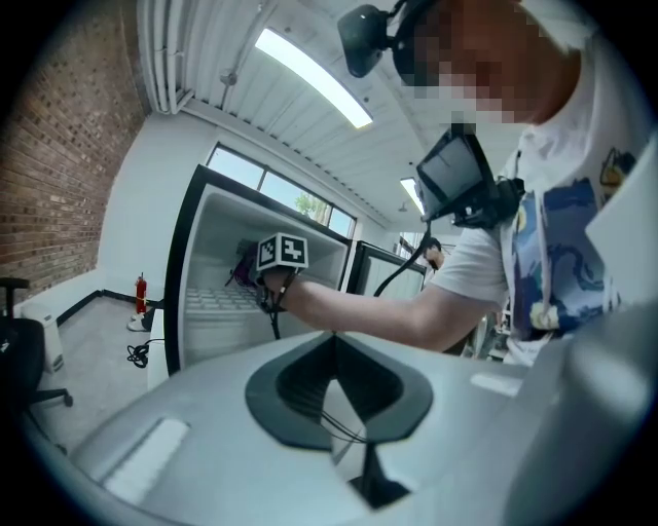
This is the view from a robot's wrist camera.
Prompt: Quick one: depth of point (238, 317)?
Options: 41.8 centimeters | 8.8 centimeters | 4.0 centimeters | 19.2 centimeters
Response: 41.8 centimeters

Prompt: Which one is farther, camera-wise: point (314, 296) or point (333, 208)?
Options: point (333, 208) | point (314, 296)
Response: point (333, 208)

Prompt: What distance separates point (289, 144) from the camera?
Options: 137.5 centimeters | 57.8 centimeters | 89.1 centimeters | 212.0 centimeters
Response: 212.0 centimeters

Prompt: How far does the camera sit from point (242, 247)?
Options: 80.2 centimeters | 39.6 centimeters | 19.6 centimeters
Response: 39.6 centimeters

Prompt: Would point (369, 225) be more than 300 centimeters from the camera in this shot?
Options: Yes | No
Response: Yes

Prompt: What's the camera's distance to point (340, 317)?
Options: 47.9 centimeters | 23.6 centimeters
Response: 23.6 centimeters

